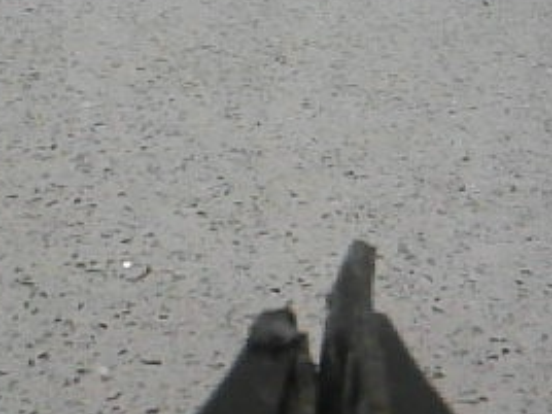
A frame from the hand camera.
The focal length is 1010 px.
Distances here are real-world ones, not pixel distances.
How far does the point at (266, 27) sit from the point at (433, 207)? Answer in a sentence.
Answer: The distance is about 14 centimeters.
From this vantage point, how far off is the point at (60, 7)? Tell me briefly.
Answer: Somewhere near 39 centimeters.
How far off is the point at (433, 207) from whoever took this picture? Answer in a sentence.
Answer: The camera is 29 centimeters from the point at (433, 207).
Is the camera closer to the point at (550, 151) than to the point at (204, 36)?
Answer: yes
